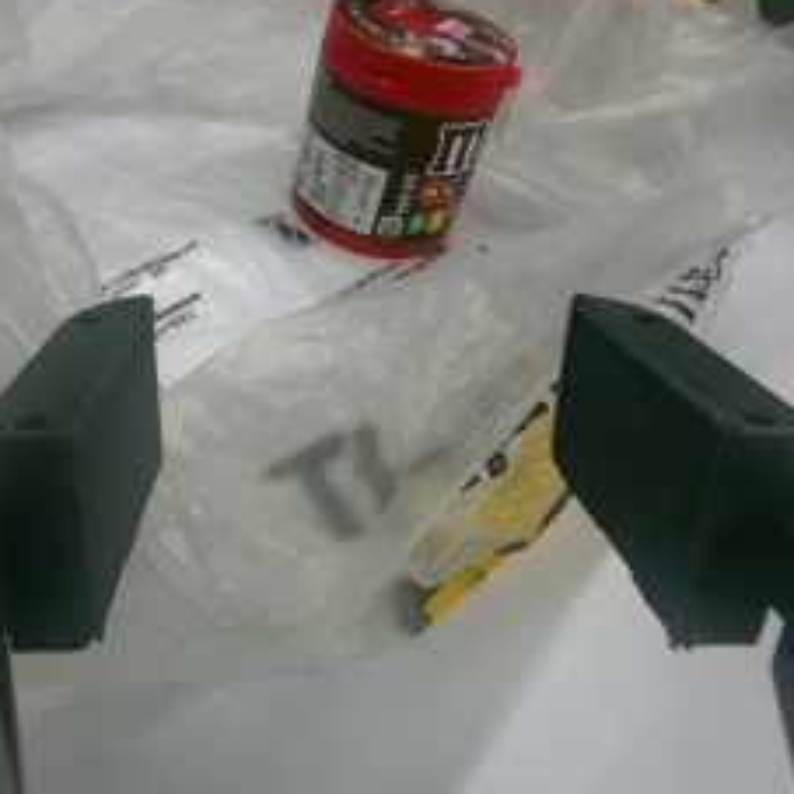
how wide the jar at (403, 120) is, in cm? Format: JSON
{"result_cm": 6.0}
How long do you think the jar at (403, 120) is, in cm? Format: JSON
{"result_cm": 8.8}
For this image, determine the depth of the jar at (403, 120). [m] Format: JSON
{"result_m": 0.242}
